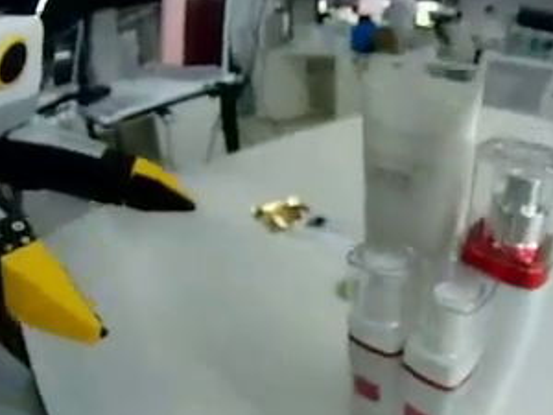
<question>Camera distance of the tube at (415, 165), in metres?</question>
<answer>0.157 meters.</answer>
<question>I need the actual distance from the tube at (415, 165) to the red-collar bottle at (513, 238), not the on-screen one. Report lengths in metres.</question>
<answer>0.051 meters.</answer>
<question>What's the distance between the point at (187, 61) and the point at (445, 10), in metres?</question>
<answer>4.077 meters.</answer>
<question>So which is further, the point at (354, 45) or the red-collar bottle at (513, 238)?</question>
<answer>The point at (354, 45).</answer>
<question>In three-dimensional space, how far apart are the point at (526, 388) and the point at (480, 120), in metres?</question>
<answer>0.806 meters.</answer>
